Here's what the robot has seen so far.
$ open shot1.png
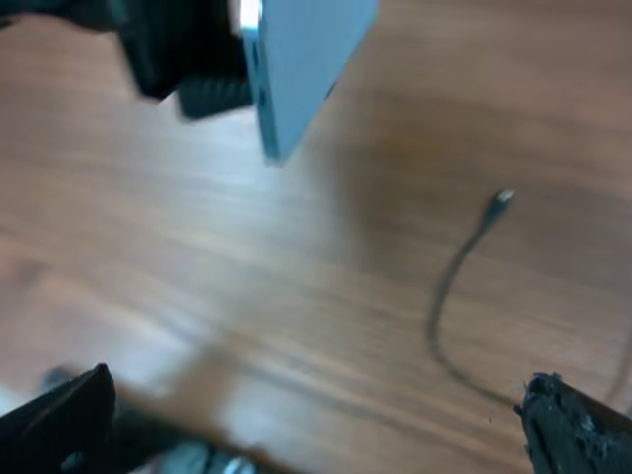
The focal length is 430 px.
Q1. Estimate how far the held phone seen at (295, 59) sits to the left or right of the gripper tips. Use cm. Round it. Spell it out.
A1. Left by one centimetre.

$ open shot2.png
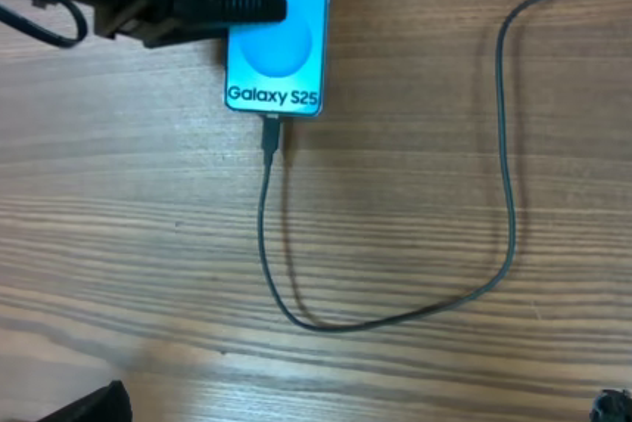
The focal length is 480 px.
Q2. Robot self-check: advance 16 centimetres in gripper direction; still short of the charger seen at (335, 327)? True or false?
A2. True.

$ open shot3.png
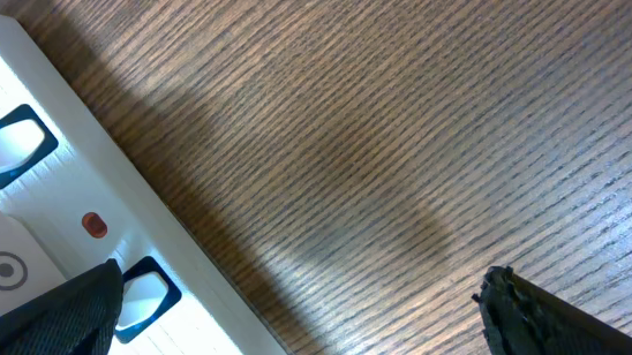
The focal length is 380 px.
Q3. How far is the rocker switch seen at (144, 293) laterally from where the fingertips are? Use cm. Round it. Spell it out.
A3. Left by four centimetres.

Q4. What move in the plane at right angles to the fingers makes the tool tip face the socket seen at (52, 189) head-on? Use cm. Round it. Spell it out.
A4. Left by seven centimetres, up by two centimetres.

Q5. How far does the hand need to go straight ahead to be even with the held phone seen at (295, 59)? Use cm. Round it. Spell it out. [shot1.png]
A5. Ten centimetres.

